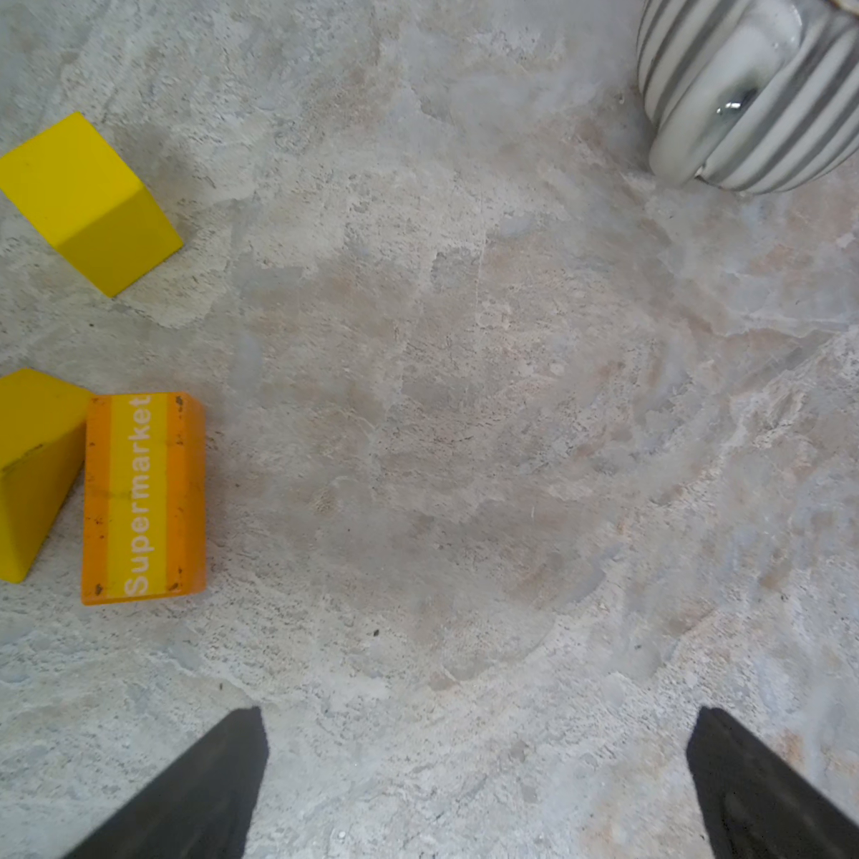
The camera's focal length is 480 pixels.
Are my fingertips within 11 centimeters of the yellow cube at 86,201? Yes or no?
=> No.
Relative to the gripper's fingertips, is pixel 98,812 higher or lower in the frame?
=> Lower.
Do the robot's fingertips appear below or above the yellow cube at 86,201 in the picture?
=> Below.
